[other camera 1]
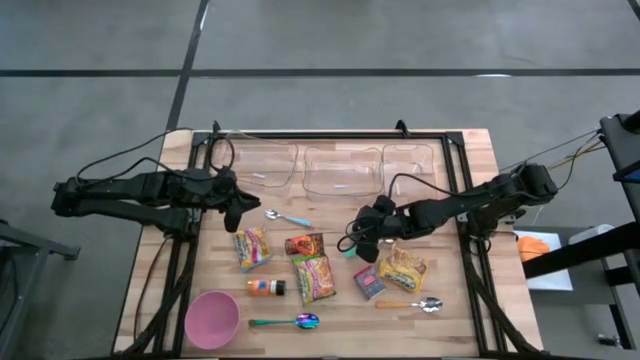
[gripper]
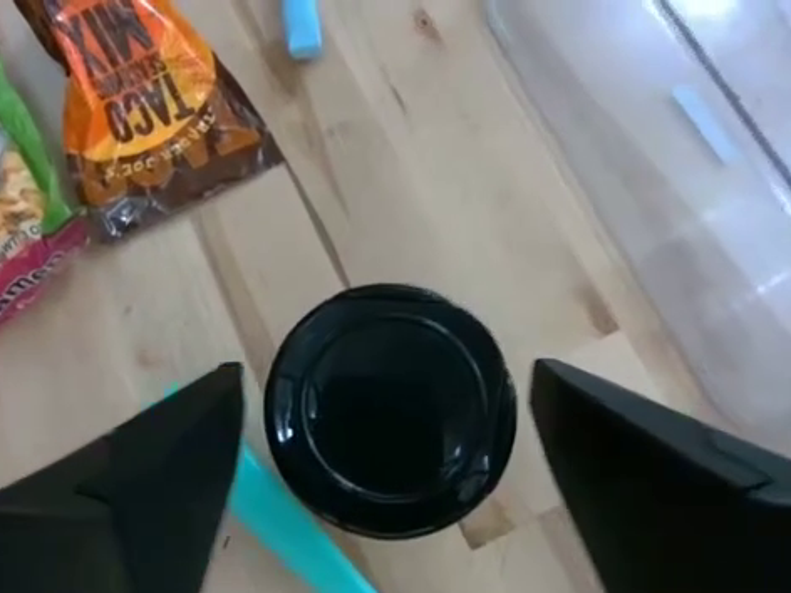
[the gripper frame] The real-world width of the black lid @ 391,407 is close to 0.043 m.
